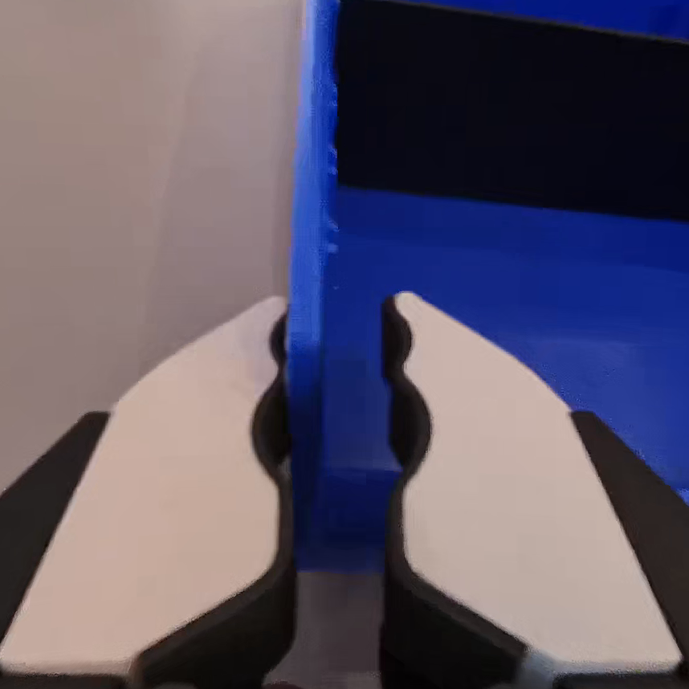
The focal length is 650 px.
> Where along the depth axis is the spot at pixel (396, 533), counting from the camera?
A. 45 millimetres B. 74 millimetres
B
> Which of these is closer to the viewer: the spot at pixel (401, 416) or the spot at pixel (647, 45)?
A. the spot at pixel (647, 45) B. the spot at pixel (401, 416)
B
> depth of the spot at pixel (564, 677)
A. 61 millimetres B. 118 millimetres
A
